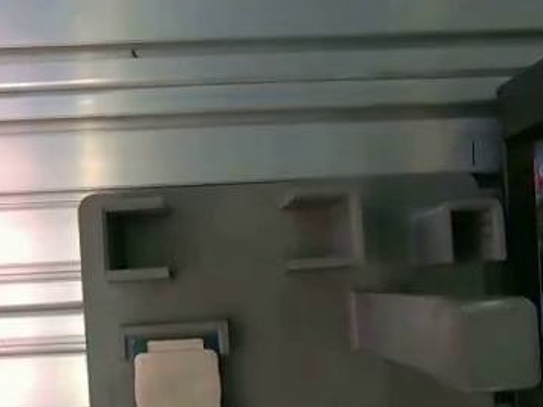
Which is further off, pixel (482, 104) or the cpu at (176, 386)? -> pixel (482, 104)
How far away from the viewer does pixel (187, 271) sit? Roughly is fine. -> 31 centimetres
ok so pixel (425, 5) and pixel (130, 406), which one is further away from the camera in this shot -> pixel (425, 5)
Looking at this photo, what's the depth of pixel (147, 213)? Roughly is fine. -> 31 centimetres
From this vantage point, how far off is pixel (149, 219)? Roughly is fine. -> 32 centimetres
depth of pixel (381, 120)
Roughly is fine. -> 35 centimetres
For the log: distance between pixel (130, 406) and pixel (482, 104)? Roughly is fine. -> 25 centimetres
